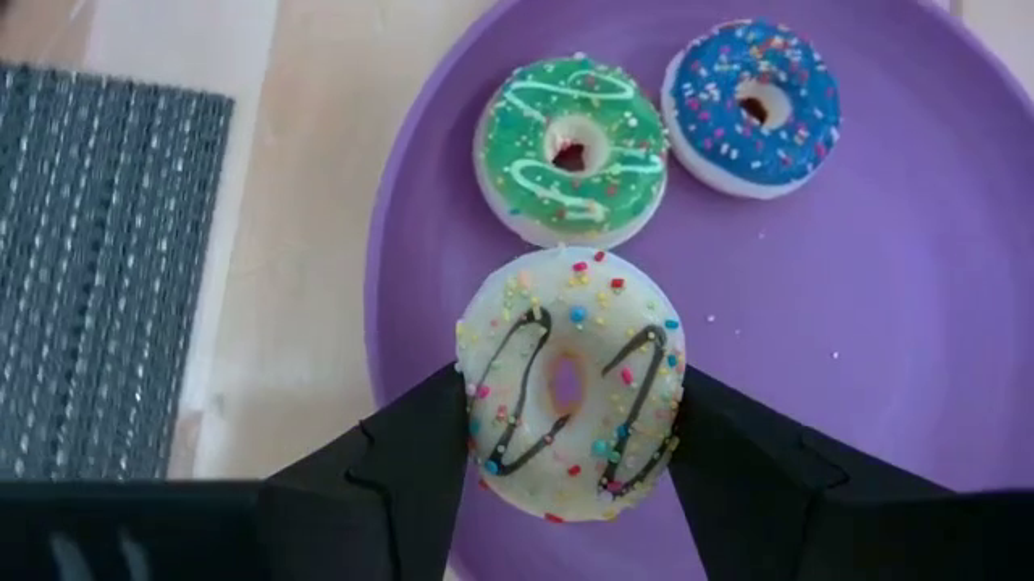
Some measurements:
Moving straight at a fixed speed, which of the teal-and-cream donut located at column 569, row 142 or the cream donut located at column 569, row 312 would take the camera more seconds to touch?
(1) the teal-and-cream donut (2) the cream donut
1
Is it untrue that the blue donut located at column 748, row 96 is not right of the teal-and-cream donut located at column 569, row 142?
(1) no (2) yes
2
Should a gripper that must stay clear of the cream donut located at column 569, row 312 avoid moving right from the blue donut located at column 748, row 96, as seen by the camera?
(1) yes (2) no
2
